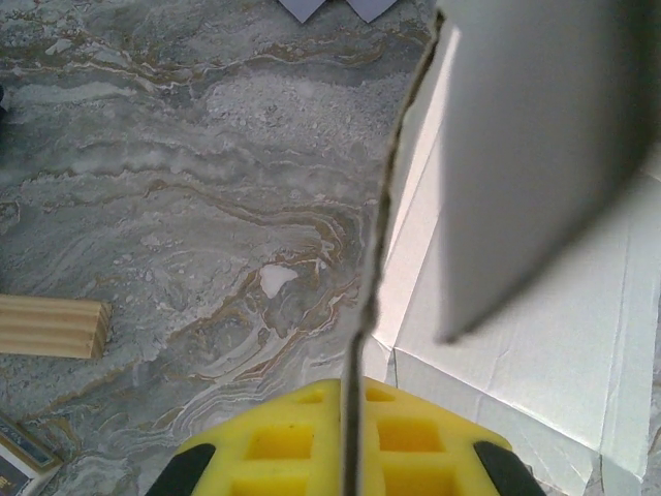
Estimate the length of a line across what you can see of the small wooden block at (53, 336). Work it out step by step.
Physical span ≈ 2.9 cm
Endpoints: (52, 357), (56, 299)
Span in pixels = √((56 − 52)² + (357 − 299)²) = 58 px
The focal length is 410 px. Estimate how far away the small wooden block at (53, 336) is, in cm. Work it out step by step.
Distance from the camera = focal length × physical span / span in pixels = 410 × 2.9 / 58 = 20.5 cm
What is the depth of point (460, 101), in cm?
27.5
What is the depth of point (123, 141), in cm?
24.7
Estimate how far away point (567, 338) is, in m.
0.245
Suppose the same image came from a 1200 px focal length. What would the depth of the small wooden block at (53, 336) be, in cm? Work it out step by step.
Distance from the camera = focal length × physical span / span in pixels = 1200 × 2.9 / 58 = 60.0 cm
